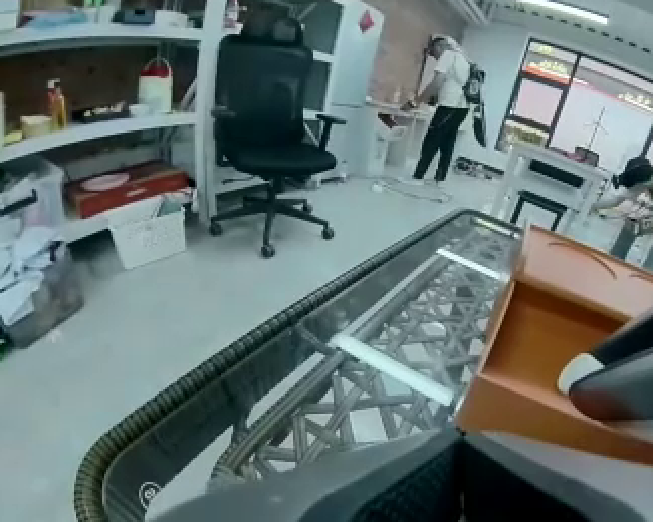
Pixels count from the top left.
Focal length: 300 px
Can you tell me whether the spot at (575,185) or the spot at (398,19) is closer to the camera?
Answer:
The spot at (575,185)
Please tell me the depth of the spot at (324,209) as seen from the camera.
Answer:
Approx. 2.18 m
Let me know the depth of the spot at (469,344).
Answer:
Approx. 0.24 m
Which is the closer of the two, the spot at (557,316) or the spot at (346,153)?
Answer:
The spot at (557,316)
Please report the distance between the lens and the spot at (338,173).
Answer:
Approx. 2.69 m
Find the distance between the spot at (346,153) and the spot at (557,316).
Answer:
Approx. 2.71 m
